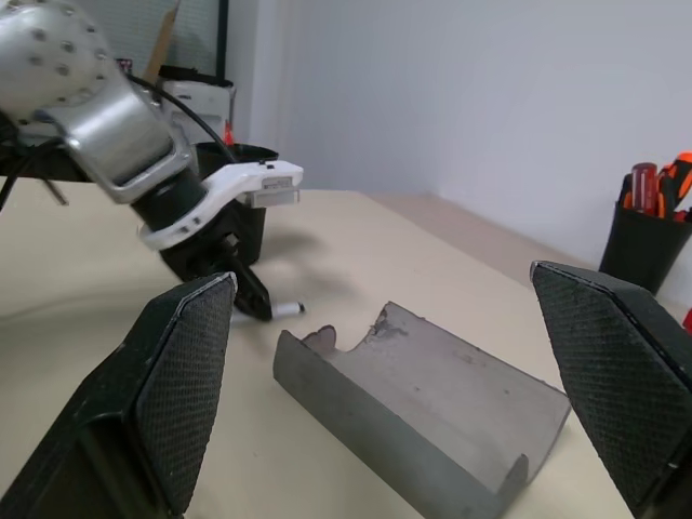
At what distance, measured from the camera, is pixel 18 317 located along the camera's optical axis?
29.9cm

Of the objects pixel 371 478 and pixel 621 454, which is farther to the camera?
pixel 371 478

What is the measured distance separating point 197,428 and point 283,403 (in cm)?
20.1

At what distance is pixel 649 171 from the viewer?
1.582 feet

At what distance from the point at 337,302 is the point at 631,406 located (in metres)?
0.34

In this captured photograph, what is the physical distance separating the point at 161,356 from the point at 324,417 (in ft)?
0.68

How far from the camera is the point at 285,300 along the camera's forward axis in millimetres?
385

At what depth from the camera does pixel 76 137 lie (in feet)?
0.78

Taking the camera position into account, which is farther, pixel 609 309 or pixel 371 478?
pixel 371 478

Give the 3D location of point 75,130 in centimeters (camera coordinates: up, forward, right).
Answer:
(7.2, 23.8, -15.1)

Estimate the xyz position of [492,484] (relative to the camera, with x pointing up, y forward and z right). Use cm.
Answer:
(-12.1, 22.5, 8.0)

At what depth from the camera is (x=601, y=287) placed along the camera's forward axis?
0.250ft

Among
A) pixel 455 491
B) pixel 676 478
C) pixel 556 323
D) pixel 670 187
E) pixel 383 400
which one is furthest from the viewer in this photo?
pixel 670 187

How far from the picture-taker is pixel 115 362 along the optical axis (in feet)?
0.20

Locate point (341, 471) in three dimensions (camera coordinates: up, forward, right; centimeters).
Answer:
(-11.4, 22.5, -0.1)

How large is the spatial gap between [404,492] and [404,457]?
0.059ft

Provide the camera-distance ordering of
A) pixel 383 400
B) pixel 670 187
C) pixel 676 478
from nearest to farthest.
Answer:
pixel 676 478 → pixel 383 400 → pixel 670 187

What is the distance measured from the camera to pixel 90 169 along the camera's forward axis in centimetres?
24.9

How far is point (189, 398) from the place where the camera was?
0.07m

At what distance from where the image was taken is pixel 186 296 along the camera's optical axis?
7.7 centimetres

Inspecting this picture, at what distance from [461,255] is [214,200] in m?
0.39

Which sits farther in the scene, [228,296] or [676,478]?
[228,296]

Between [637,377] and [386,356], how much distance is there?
270 mm
